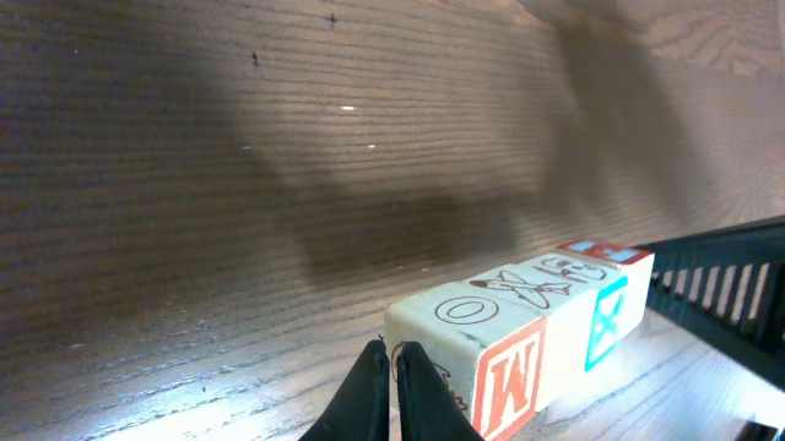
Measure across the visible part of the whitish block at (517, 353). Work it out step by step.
Actual size: about 4.1 cm
Edge pixels: (492, 270), (535, 409)
Size in pixels = sqrt((535 - 492)^2 + (409 - 270)^2) = 145 px
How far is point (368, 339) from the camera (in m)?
0.160
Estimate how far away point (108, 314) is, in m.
0.111
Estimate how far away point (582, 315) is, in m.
0.118
